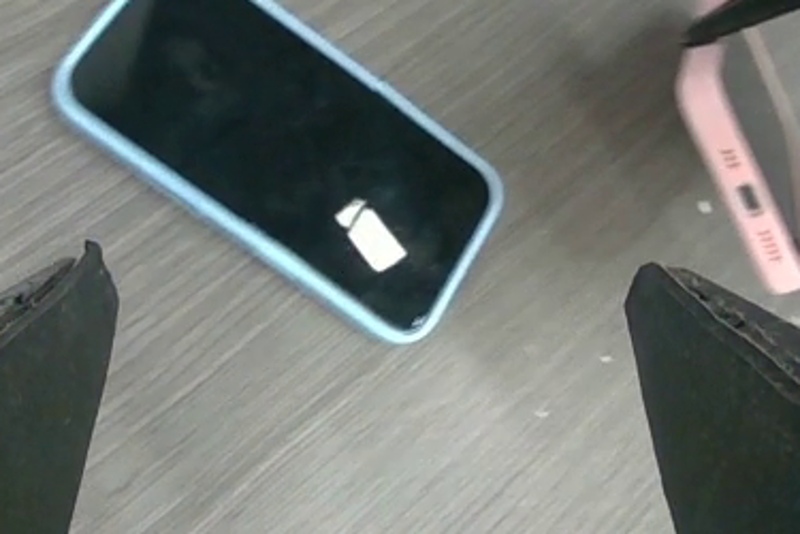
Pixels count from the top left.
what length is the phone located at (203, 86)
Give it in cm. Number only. 15.4
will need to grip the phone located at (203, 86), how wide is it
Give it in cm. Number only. 7.7
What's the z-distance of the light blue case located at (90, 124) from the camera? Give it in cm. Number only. 29.6
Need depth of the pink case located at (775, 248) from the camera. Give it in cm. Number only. 27.3
